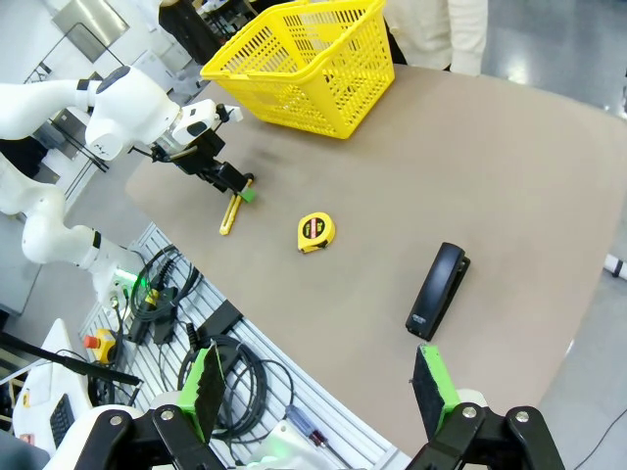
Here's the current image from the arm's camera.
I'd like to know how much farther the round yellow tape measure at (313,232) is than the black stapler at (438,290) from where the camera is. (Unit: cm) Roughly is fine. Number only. 16
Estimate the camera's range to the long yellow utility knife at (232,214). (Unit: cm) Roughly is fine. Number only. 68
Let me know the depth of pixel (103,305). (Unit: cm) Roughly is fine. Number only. 93
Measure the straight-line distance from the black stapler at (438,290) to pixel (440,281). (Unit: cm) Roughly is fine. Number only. 1
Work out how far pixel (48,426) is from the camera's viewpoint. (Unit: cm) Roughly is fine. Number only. 80
